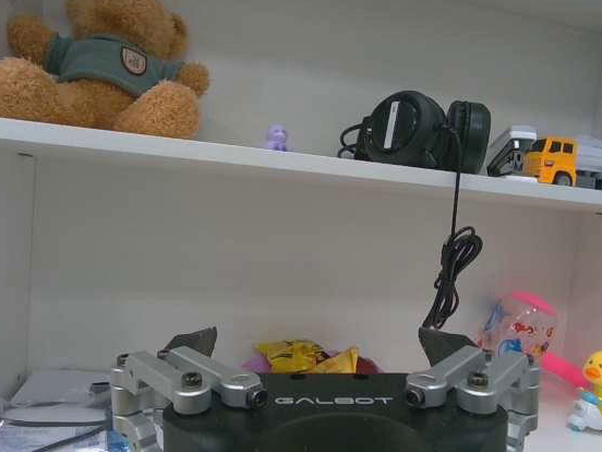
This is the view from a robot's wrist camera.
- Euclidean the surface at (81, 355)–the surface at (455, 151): 22.6 in
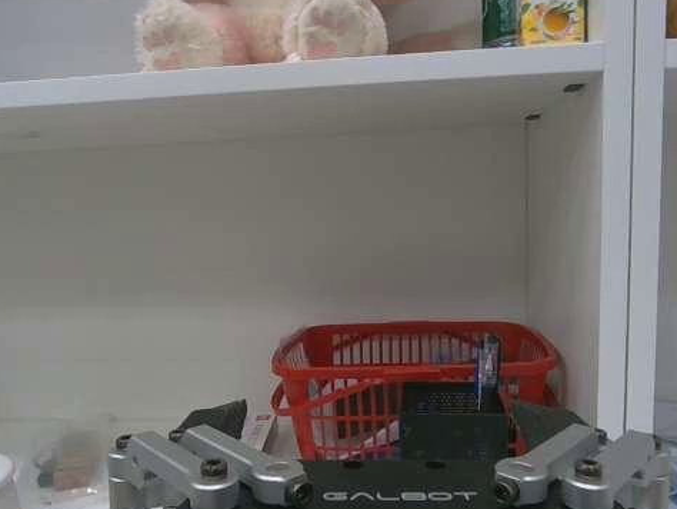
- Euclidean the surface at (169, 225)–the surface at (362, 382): 11.4 in
